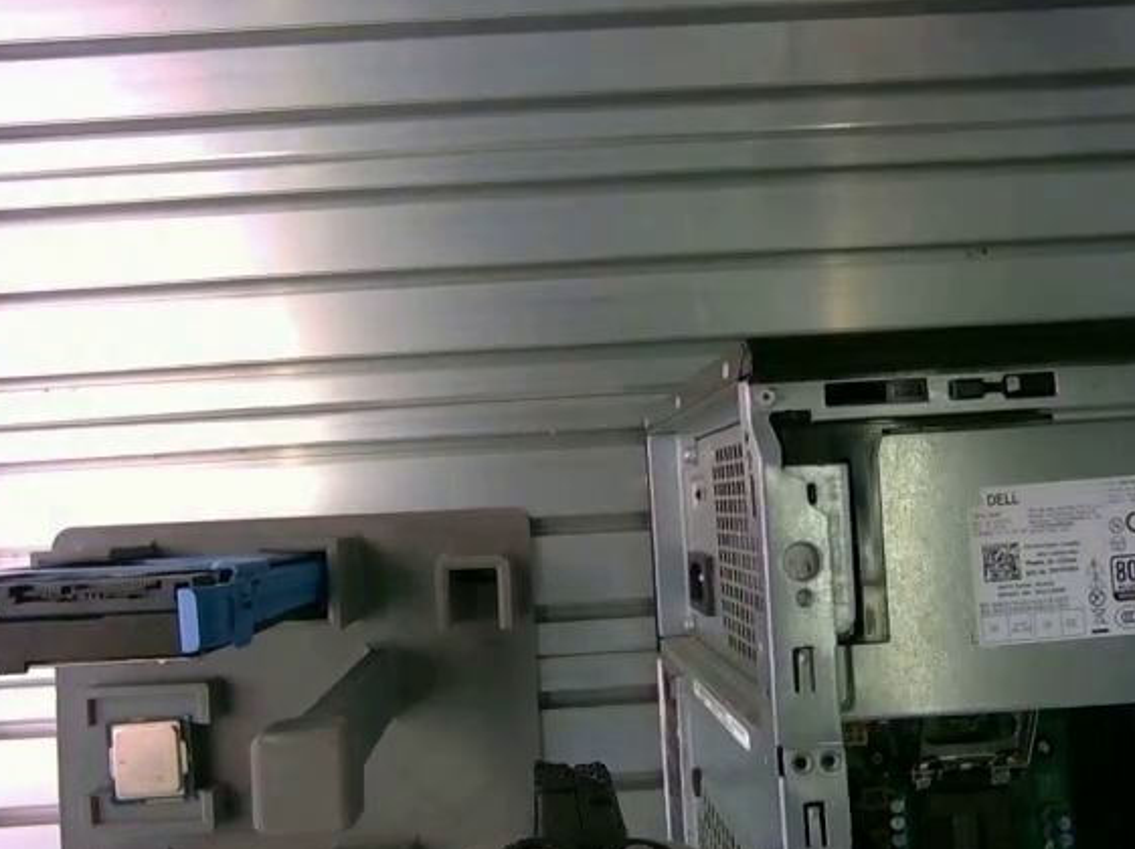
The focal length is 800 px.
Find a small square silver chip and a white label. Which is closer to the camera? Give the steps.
Small square silver chip: at (150, 761), depth ≈ 34.3 cm
White label: at (1012, 593), depth ≈ 21.1 cm
Compare the depths: 21.1 < 34.3
Answer: white label
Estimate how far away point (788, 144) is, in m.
0.38
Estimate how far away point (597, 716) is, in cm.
36.5
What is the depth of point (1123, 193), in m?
0.38
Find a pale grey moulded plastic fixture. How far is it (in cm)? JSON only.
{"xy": [423, 694], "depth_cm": 36.0}
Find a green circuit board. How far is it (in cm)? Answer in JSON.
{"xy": [972, 837], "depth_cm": 34.7}
